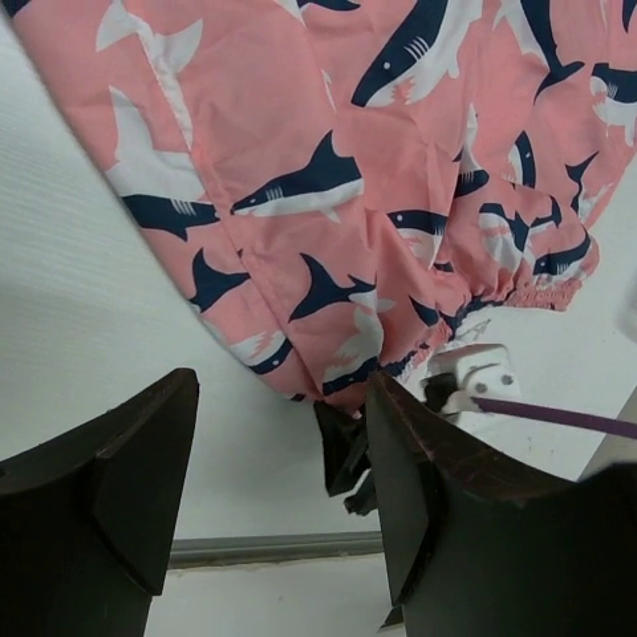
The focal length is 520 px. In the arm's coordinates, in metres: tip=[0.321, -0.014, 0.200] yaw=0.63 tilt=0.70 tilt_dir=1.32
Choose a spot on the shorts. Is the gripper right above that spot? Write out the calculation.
Shorts: at (414, 199)
Where the gripper would land: (107, 225)
Error right in the image ≈ 0.212 m
Error up in the image ≈ -0.008 m (as if seen from straight overhead; perspective puts the point's pixel above the landing spot)
Image right, in the arm's axes = (cos(yaw), sin(yaw)) = (cos(0.63), sin(0.63)) = (0.808, 0.589)
Image up, in the arm's axes = (-sin(yaw), cos(yaw)) = (-0.589, 0.808)
Move = error right * image right + error up * image up = 0.212 * (0.808, 0.589) + (-0.008) * (-0.589, 0.808) = (0.176, 0.118) m
New position = tip + move = (0.321, -0.014) + (0.176, 0.118) = (0.497, 0.104) m
Distance to move = sqrt(0.176^2 + 0.118^2) = 0.212 m
Lined up (within 0.02 m)? 0.212 >= 0.02, so no
